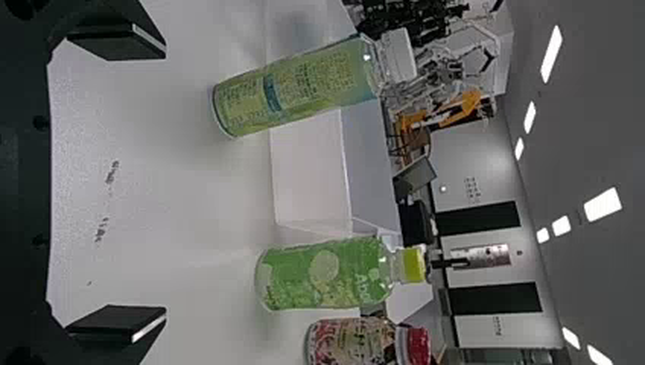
Query: Distance between the surface at [569, 78] and the surface at [93, 236] please
Result: 569.4 cm.
Query: Tell me the distance from the viewpoint to the surface at [476, 336].
Result: 758.7 cm.
Query: The surface at [87, 272] is how far from the camera?
Result: 17.4 cm.
Query: What's the distance between the surface at [230, 314] and the surface at [75, 131]?
Result: 17.1 cm.
Query: Determine whether the surface at [93, 236] is located at a distance greater than 40 cm from the camera.
Result: No.
